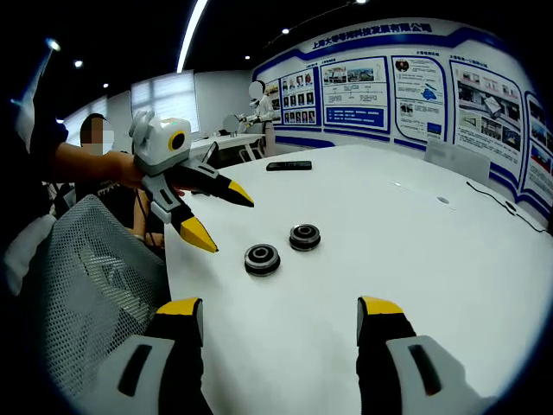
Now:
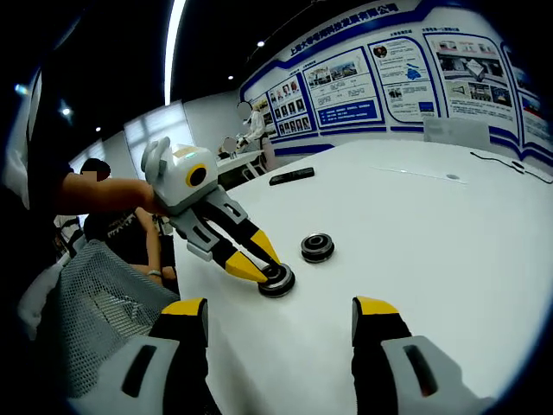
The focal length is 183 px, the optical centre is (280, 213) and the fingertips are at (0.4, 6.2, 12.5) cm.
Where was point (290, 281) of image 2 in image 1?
[276, 263]
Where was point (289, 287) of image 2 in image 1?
[274, 269]
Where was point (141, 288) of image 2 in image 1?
[131, 250]
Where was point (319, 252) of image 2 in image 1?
[306, 241]
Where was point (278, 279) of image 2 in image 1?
[265, 259]
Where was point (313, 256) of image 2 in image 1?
[299, 244]
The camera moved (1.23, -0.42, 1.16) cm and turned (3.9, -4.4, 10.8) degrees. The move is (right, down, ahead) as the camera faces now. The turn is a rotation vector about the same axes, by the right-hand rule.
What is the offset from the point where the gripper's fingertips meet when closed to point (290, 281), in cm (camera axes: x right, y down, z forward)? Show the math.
In image 1: (276, 263)
Lens distortion: small
Corrected for the turn = (276, 263) rotated by (-3.9, 4.4, -10.8) degrees = (301, 275)
Disparity in x = 301 - 290 = 11 px
Pixels from centre = 301 - 280 = 21 px
Depth = (focal length * move right - pixels from centre * move ahead) / disparity = (183 * 1.23 - 21 * 1.16) / 11 = (225.09 - 24.36) / 11 = 200.73 / 11 = 18.2 cm
Right of the camera ~ 1.1 cm
Down from the camera ~ 7.1 cm
From the fingertips = (right, down, depth) - fingertips = (1.1, 7.1, 18.2) - (0.4, 6.2, 12.5) = (0.7, 0.9, 5.7) cm
Would the fingertips close on that exact spot? no
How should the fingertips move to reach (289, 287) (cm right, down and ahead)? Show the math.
In image 1: (274, 269)
Lens distortion: small
Corrected for the turn = (274, 269) rotated by (-3.9, 4.4, -10.8) degrees = (300, 282)
Disparity in x = 300 - 289 = 11 px
Pixels from centre = 300 - 280 = 20 px
Depth = (focal length * move right - pixels from centre * move ahead) / disparity = (183 * 1.23 - 20 * 1.16) / 11 = (225.09 - 23.2) / 11 = 201.89 / 11 = 18.4 cm
Right of the camera ~ 1.1 cm
Down from the camera ~ 7.8 cm
From the fingertips = (right, down, depth) - fingertips = (1.1, 7.8, 18.4) - (0.4, 6.2, 12.5) = (0.7, 1.6, 5.9) cm
Would the fingertips close on that exact spot? no
